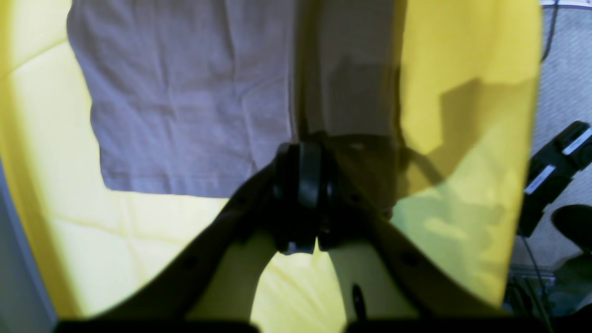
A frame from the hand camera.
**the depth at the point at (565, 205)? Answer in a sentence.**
The range from the camera to the point at (565, 205) is 77.1 cm.

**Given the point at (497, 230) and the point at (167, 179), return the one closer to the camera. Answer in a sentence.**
Of the point at (497, 230) and the point at (167, 179), the lower depth value goes to the point at (497, 230).

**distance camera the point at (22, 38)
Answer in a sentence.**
The photo places the point at (22, 38) at a depth of 26.6 cm.

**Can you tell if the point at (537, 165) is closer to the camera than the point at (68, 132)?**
no

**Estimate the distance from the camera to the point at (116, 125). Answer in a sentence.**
The photo places the point at (116, 125) at a depth of 25.0 cm.

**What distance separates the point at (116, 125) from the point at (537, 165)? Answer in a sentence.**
From the point at (116, 125) to the point at (537, 165) it is 103.8 cm.

